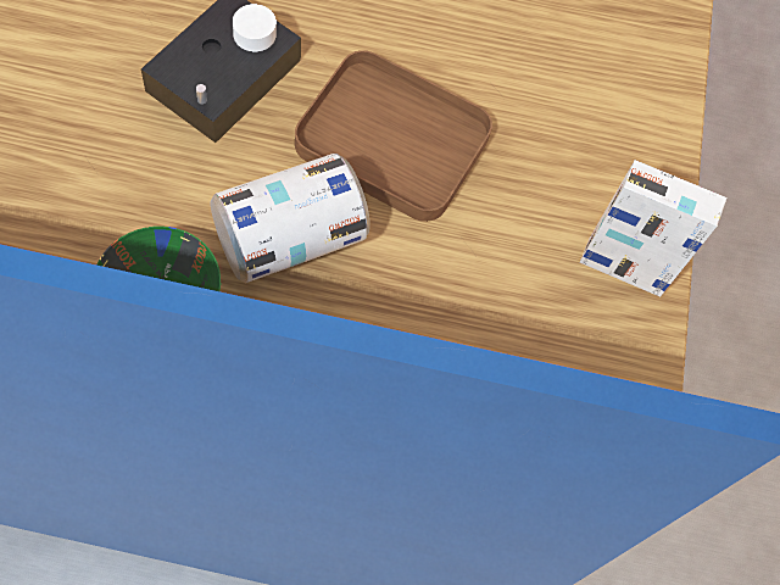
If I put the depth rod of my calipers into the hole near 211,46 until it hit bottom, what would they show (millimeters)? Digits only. 5
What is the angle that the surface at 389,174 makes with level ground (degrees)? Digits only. 0
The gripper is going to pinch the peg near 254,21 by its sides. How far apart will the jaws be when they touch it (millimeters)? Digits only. 37
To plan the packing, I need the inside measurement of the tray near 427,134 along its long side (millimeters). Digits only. 142
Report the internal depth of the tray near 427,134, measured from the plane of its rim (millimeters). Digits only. 17
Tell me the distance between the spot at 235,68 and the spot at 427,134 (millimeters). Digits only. 175
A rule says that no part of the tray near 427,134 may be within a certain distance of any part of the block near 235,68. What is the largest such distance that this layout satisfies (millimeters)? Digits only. 38
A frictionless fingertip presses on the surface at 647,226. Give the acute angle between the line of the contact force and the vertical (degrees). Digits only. 90
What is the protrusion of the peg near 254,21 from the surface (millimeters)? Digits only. 17
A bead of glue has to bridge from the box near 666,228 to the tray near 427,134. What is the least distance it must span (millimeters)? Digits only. 117
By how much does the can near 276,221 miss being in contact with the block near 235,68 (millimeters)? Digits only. 72
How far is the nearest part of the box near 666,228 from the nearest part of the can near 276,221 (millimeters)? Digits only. 179
